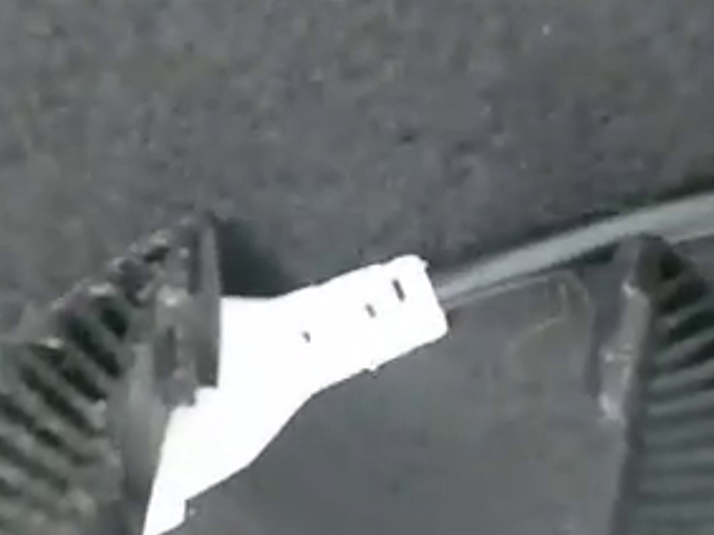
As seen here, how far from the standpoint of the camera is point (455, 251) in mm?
121

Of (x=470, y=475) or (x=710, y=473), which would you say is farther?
(x=470, y=475)

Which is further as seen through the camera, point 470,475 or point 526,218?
point 470,475

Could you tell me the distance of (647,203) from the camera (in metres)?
0.118

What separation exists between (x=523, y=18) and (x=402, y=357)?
0.042 meters

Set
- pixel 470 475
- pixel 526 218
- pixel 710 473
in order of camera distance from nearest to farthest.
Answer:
pixel 710 473 → pixel 526 218 → pixel 470 475

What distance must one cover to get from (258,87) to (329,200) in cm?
1.5

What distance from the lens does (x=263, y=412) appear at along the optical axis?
13.3cm

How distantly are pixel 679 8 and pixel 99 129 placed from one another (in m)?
0.056

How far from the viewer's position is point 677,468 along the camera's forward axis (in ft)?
0.309

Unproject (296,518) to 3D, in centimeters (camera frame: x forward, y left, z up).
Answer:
(14.4, 0.7, -3.0)

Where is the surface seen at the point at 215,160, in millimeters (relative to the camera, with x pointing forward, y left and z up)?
(113, 14, 11)

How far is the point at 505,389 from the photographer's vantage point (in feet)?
0.437

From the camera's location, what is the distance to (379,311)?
12.5cm

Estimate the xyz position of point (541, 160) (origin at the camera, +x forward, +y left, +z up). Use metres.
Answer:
(0.115, -0.018, 0.011)

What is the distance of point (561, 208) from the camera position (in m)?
0.118

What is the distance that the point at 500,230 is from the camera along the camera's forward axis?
0.120m

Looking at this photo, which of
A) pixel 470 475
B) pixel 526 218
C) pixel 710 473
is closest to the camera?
pixel 710 473

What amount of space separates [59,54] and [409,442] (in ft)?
0.203

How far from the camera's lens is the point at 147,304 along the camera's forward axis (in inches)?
4.33

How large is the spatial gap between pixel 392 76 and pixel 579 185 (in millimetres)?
23
